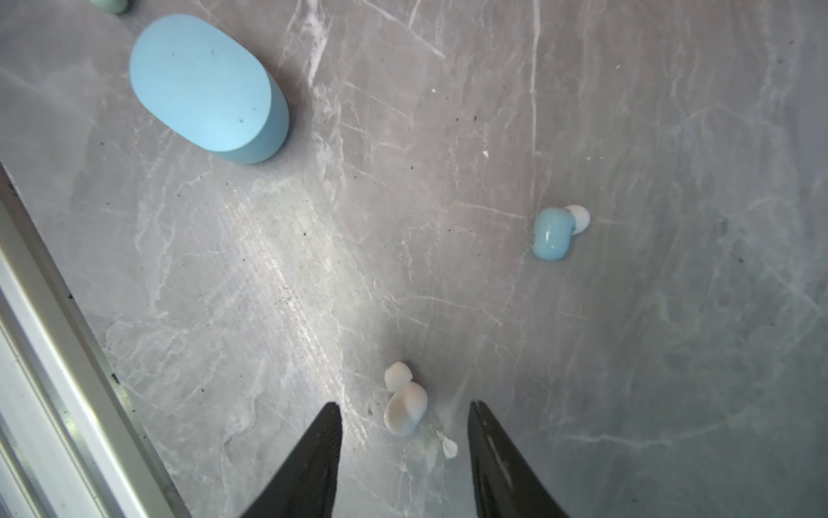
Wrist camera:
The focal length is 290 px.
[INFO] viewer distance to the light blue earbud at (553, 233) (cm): 11.9
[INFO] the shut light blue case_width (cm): 4.0
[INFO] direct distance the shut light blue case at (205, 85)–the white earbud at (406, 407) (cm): 14.4
